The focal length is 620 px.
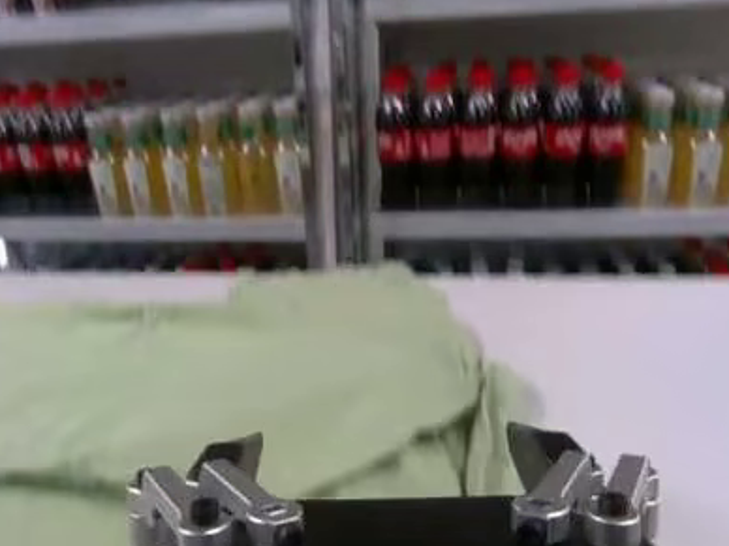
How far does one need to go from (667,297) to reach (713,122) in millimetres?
611

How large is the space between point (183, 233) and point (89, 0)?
446mm

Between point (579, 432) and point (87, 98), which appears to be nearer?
point (579, 432)

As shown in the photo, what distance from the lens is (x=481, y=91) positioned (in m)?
1.060

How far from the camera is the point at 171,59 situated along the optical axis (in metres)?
1.410

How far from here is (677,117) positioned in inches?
40.61

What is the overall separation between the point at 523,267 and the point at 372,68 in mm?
486

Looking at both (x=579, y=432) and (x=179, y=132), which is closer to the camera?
(x=579, y=432)

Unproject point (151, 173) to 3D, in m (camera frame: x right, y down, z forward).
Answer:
(-0.399, -0.185, 1.184)

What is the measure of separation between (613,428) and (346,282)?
295mm

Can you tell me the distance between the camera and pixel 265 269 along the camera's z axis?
4.326ft

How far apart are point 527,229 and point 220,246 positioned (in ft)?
2.128

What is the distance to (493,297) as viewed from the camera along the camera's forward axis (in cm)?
54.7

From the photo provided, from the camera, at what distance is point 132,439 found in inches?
14.04

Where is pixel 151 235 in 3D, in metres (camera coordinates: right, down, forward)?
(-0.410, -0.071, 1.210)

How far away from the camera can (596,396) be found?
386 millimetres

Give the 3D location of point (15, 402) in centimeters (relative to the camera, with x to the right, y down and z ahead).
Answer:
(-23.0, 8.6, 40.8)

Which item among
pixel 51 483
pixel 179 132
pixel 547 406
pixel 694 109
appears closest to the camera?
pixel 51 483

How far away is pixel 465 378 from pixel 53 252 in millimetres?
1314

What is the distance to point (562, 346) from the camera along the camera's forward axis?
456mm

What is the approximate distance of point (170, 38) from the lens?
4.516 feet

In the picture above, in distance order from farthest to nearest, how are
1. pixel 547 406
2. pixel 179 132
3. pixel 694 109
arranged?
1. pixel 179 132
2. pixel 694 109
3. pixel 547 406

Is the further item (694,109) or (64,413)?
(694,109)
